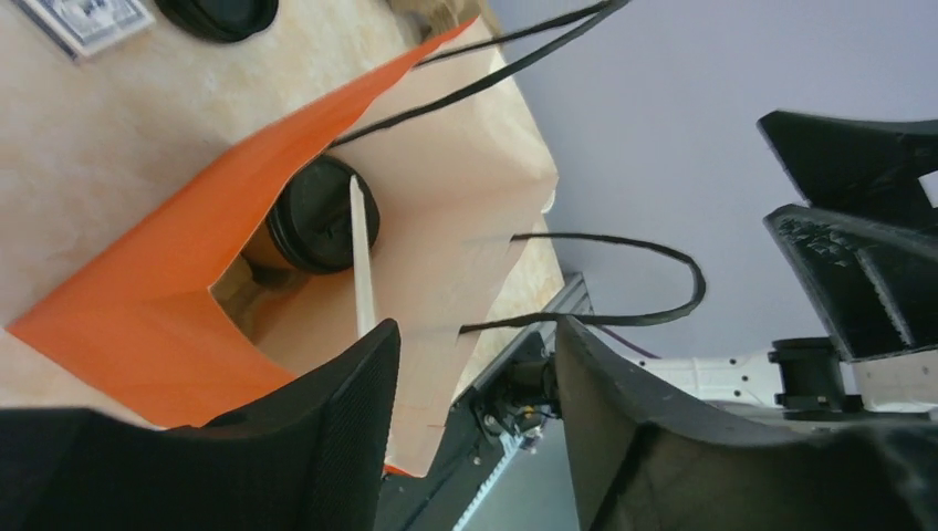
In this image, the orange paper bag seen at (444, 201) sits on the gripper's left.
